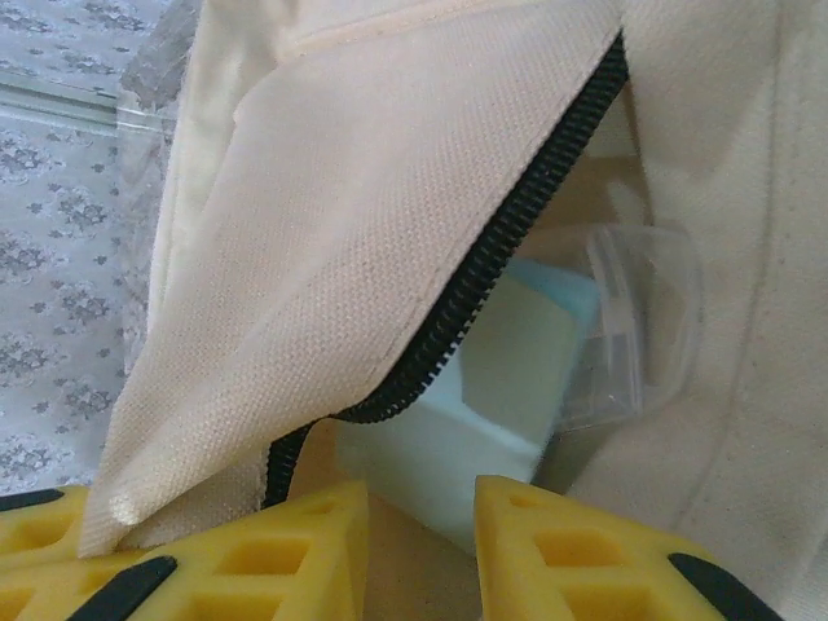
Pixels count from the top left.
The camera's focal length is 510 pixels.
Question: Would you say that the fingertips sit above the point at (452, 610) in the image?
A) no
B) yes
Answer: B)

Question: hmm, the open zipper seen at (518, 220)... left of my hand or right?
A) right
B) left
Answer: A)

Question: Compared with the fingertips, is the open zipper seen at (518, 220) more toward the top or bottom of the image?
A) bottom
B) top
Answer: B)

